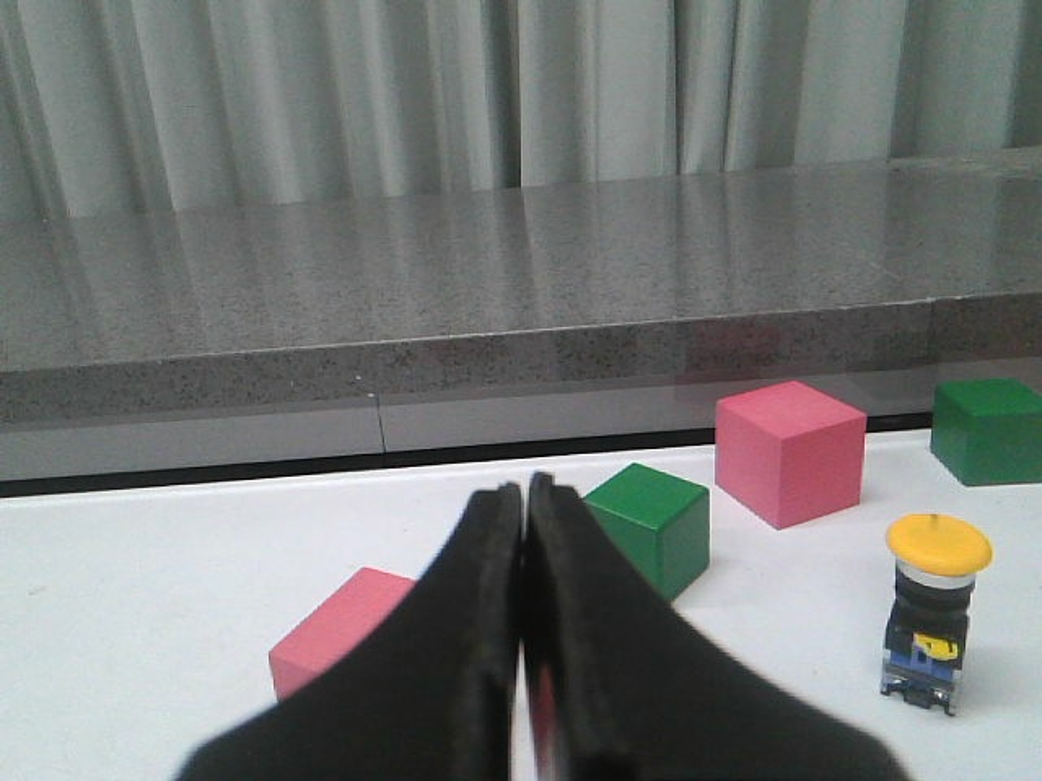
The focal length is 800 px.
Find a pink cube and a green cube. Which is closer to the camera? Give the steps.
Pink cube: at (790, 443), depth ≈ 44.5 cm
Green cube: at (653, 513), depth ≈ 40.1 cm
Depths: 40.1 < 44.5
Answer: green cube
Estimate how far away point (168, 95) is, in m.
1.082
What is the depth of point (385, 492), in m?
0.536
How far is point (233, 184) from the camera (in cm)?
116.1
